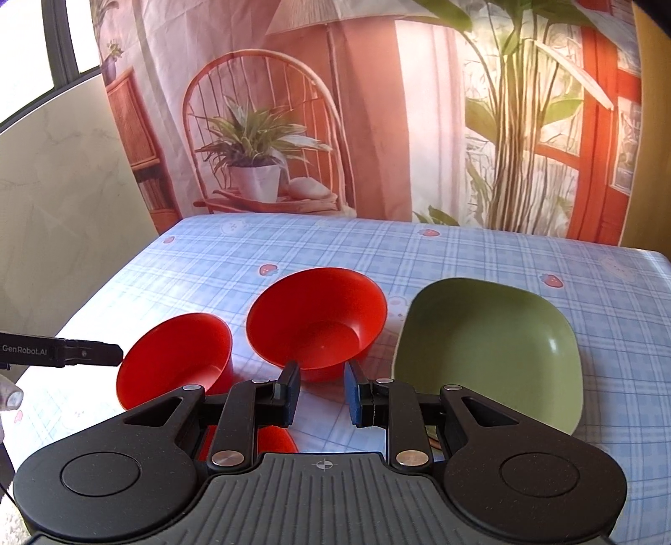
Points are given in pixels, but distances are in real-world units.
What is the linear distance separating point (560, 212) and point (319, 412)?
0.465m

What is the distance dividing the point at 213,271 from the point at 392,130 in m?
0.357

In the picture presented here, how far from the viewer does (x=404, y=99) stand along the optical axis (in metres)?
0.409

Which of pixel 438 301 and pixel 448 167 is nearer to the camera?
pixel 438 301

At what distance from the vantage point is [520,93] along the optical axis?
1.018 ft

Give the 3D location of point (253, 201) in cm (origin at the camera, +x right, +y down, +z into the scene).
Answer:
(-15.7, -20.9, 67.9)

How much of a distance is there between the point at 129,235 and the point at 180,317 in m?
0.978

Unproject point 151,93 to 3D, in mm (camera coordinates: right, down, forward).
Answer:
(-436, -510, 591)

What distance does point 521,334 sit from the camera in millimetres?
231

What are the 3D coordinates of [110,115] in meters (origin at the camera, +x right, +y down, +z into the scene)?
(-0.735, -0.617, 0.774)

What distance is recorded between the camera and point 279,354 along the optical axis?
0.897 feet

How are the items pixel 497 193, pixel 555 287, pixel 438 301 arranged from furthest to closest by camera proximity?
pixel 497 193 > pixel 555 287 > pixel 438 301

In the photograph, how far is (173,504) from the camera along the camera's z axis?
1.60 inches

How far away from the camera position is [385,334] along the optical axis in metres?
0.290

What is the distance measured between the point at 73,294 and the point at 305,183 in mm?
1020

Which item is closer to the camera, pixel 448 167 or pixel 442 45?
pixel 442 45

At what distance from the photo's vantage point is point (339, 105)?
1.504 feet

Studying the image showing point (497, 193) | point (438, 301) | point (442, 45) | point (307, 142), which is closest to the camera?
point (438, 301)

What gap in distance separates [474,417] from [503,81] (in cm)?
46.5

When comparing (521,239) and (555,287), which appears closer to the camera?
(555,287)

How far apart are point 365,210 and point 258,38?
1.294 feet

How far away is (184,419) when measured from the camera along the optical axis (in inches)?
2.72

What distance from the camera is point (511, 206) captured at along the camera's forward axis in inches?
17.29
